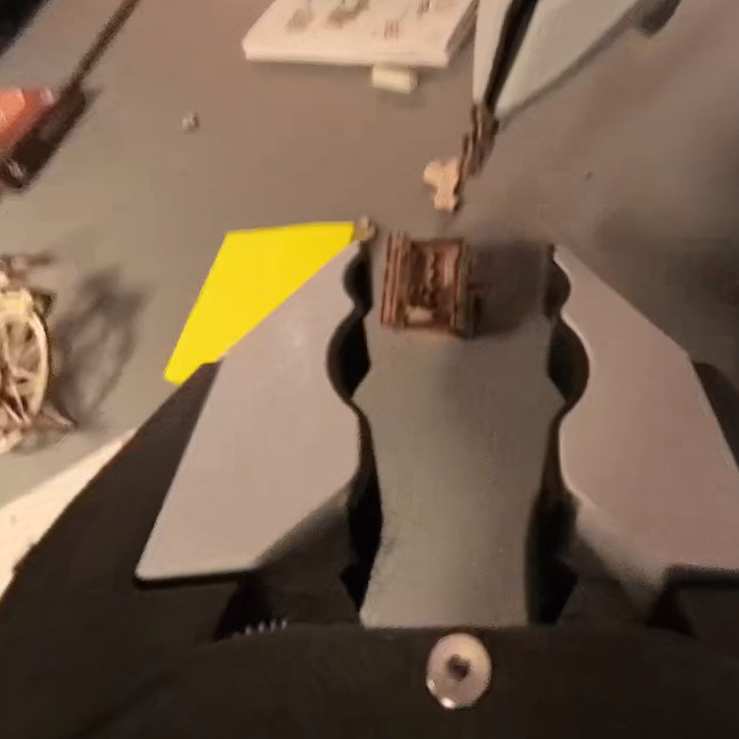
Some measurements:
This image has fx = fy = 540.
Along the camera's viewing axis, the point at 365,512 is 8.3 centimeters out.
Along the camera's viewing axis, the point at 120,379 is 28.3 centimeters out.
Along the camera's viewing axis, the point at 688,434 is 7.4 centimeters out.
